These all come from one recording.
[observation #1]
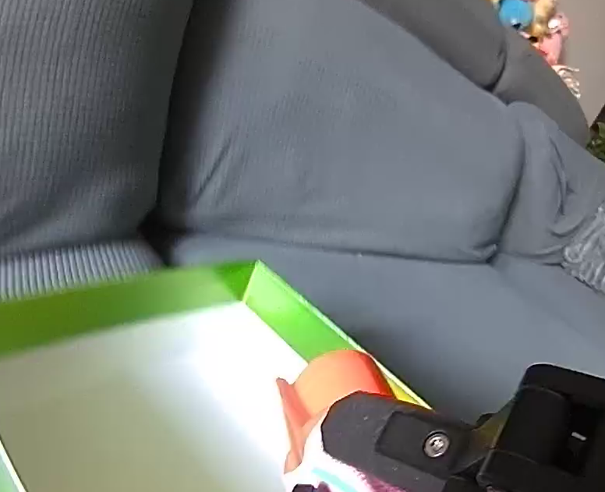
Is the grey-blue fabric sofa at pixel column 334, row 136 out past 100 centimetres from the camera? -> no
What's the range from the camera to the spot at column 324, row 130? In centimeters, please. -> 55.3
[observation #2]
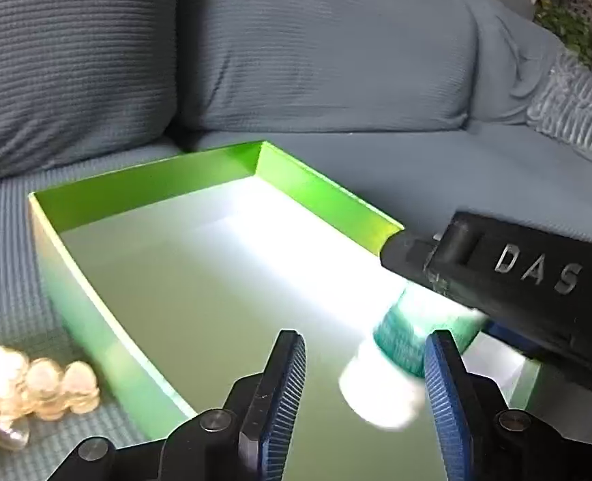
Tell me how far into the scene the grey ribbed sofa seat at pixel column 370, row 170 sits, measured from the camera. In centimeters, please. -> 55.5
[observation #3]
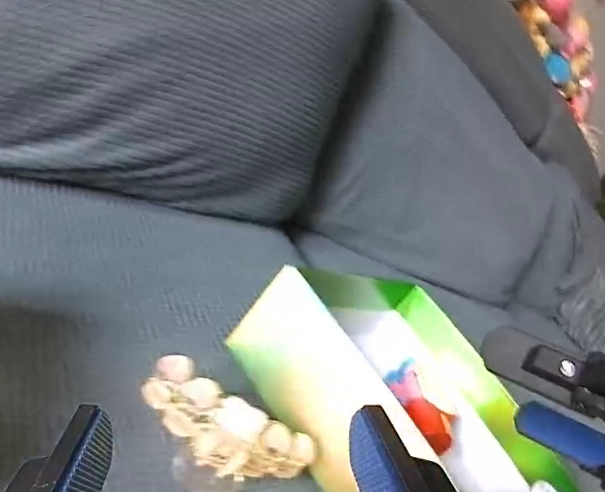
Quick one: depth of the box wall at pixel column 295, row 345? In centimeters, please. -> 28.9
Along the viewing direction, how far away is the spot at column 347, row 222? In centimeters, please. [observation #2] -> 31.2
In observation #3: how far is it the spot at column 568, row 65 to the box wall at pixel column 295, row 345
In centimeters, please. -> 136.1
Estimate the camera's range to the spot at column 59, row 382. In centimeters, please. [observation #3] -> 22.9
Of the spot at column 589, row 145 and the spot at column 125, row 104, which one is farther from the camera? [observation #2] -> spot at column 589, row 145
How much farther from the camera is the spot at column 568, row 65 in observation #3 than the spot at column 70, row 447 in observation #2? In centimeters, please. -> 106.3
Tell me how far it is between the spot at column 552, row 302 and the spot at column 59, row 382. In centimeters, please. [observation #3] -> 136.1
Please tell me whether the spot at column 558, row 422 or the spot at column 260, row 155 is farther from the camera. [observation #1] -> spot at column 260, row 155
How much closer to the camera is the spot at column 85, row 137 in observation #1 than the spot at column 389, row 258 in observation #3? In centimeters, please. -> 36.4
